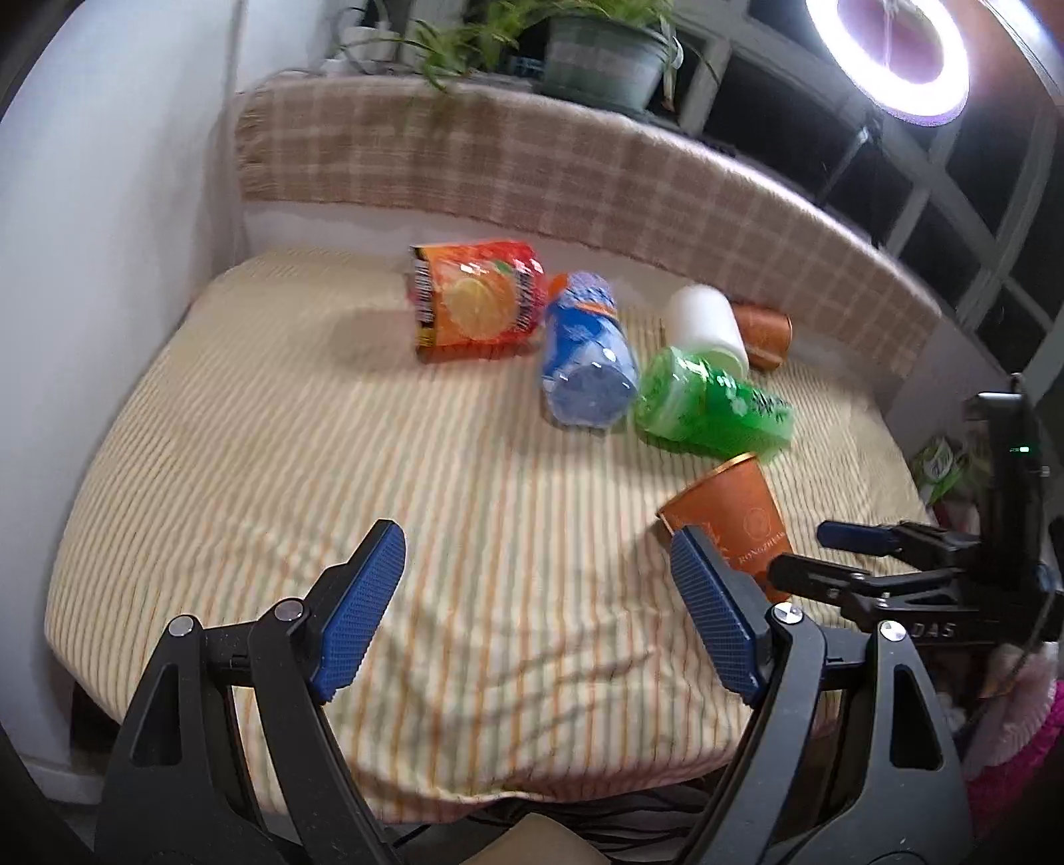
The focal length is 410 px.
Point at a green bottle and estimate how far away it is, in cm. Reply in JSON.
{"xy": [689, 400], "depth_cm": 25.9}
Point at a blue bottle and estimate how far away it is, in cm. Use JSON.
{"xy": [589, 364], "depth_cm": 24.6}
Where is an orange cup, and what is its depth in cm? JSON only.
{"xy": [733, 506], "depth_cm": 19.6}
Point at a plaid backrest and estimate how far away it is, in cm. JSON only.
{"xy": [511, 160], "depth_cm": 31.2}
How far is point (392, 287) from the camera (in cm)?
35.2
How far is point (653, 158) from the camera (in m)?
0.302
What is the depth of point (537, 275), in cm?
28.3
